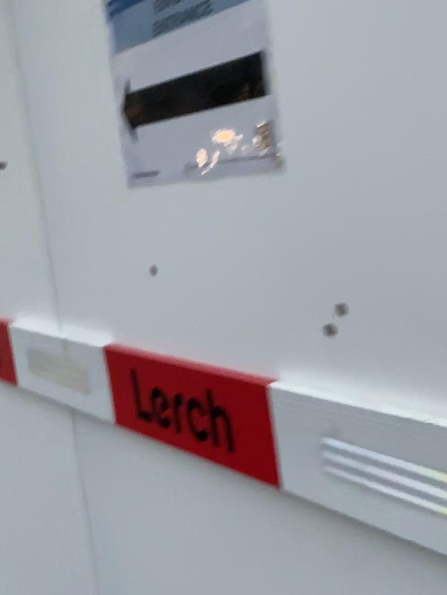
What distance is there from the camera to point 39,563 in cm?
225

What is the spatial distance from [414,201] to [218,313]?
436 millimetres

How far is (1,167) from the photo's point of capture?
1923 millimetres

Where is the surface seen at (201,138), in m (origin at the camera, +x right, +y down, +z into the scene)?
(-0.03, -0.22, 1.23)

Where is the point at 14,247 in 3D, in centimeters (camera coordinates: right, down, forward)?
(-46, -11, 194)

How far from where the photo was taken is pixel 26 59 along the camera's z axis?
1709 millimetres

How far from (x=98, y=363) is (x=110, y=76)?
0.54 meters

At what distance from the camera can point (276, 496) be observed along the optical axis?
4.00ft

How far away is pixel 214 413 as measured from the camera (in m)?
1.32

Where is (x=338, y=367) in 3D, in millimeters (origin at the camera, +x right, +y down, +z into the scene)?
(138, 83, 1065)

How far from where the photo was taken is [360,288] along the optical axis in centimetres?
100

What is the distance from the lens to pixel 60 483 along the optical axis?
6.67ft

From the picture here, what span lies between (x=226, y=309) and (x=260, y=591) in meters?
0.43

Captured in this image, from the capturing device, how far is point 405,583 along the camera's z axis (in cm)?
105

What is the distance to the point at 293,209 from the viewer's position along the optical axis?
1073mm
